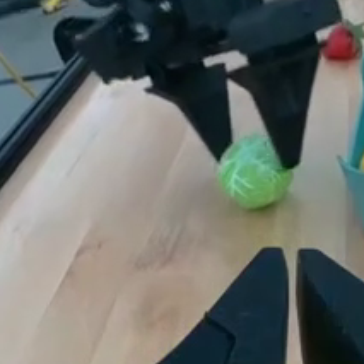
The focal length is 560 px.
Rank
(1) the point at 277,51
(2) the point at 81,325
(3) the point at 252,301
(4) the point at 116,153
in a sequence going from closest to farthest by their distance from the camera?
(3) the point at 252,301 < (1) the point at 277,51 < (2) the point at 81,325 < (4) the point at 116,153

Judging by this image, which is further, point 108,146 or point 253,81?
point 108,146

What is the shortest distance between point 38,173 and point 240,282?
0.447 m

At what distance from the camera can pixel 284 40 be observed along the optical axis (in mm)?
276

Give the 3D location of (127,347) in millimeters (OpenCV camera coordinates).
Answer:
(-30, 94, 320)

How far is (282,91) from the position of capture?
0.321 m

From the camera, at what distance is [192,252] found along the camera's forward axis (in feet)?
1.207

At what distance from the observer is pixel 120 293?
358 millimetres

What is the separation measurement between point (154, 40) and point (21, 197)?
0.222m

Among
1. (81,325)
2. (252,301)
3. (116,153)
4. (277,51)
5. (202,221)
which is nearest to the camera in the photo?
(252,301)

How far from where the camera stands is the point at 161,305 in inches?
13.33

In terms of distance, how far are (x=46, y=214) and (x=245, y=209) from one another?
0.167 metres

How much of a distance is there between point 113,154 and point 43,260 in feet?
0.422

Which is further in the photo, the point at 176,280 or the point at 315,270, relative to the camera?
the point at 176,280

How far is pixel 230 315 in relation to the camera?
7.5 cm

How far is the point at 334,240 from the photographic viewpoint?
33.6 centimetres

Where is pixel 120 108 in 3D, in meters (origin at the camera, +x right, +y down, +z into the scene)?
(-0.060, -0.074, 0.570)

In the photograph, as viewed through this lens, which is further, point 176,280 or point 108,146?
point 108,146

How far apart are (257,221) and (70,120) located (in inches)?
11.01

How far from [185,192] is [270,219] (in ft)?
0.265

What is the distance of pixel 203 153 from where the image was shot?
0.459 meters

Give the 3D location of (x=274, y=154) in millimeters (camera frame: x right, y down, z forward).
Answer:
(62, -18, 362)

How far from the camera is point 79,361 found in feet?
1.061
